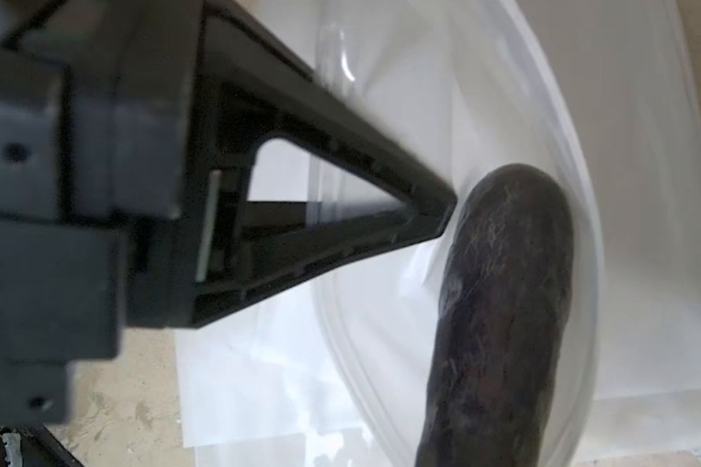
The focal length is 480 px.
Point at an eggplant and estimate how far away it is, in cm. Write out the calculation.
Location: (508, 267)
Edges: (425, 425), (541, 445)
Span in pixels = √((541 − 425)² + (445 − 425)²) = 118 px
True span ≈ 2.7 cm
Depth = focal length × true span ÷ span in pixels = 480 × 2.7 ÷ 118 = 11.0 cm
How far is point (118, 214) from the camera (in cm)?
7.4
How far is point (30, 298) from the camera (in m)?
0.073
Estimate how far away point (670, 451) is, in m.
0.213
